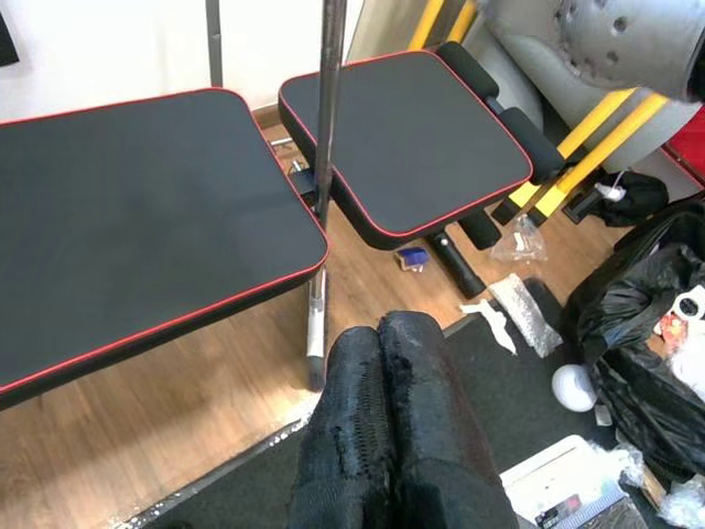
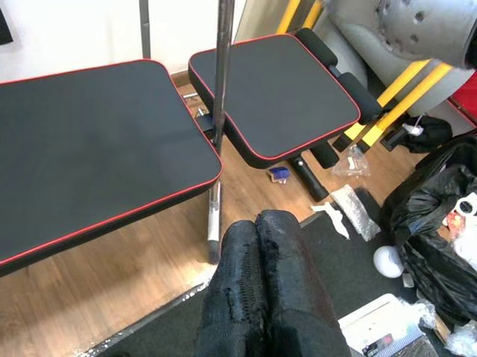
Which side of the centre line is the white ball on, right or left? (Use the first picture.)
right
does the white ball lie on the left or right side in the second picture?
right
